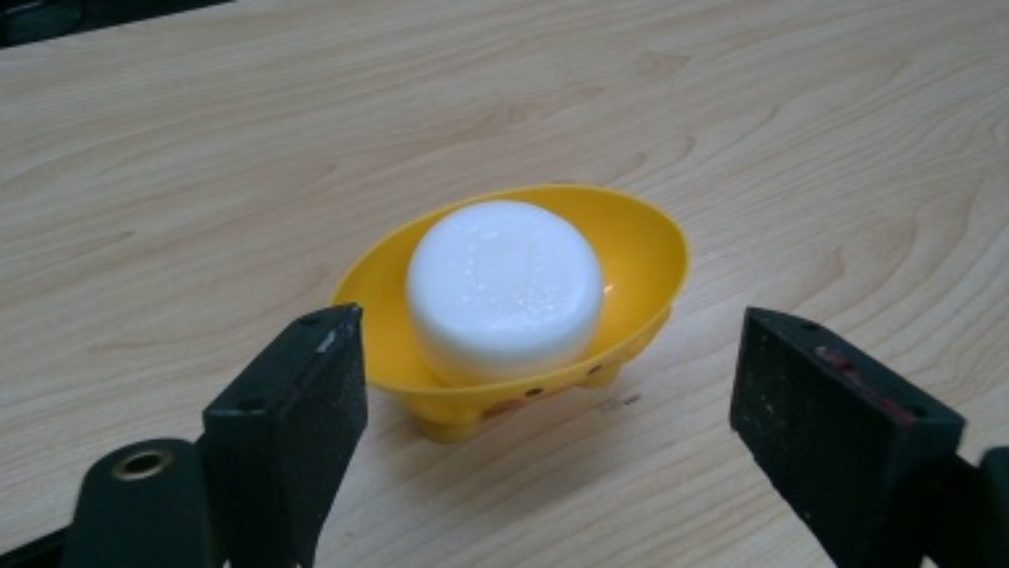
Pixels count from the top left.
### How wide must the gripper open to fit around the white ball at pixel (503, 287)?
Approx. 2.4 inches.

